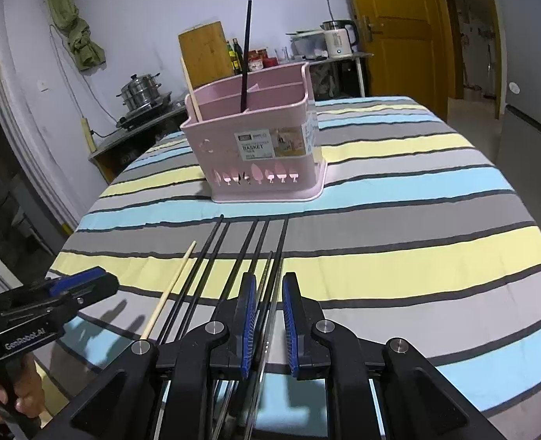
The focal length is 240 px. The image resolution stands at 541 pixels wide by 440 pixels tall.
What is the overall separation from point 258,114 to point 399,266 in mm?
184

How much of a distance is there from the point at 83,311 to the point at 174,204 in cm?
20.2

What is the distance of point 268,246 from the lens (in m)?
0.232

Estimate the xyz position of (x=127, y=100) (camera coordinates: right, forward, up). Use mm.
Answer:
(-878, 1164, 736)

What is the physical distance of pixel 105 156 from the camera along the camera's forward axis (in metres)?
1.262

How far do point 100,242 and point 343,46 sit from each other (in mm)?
1445

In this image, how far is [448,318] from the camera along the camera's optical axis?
13.0 centimetres

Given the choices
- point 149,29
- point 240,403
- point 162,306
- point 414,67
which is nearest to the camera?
point 240,403

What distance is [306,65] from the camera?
0.213 meters

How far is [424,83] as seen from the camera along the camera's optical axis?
52.72 inches

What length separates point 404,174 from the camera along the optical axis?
0.250 m

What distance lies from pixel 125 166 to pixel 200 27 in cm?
107.9

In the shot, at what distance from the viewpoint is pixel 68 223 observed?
1060 millimetres

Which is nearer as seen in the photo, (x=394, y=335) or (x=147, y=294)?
(x=394, y=335)

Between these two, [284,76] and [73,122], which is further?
[73,122]

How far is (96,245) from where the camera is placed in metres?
0.320

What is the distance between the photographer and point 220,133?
239mm

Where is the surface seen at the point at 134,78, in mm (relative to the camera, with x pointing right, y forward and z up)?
(-825, 1113, 864)

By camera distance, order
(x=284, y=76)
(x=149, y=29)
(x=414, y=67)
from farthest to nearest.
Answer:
(x=414, y=67)
(x=149, y=29)
(x=284, y=76)

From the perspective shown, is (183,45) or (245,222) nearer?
(245,222)

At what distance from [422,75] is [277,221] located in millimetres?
1886

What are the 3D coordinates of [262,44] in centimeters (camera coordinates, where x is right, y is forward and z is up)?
(-5.1, 134.8, 121.8)

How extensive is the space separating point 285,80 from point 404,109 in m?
0.303
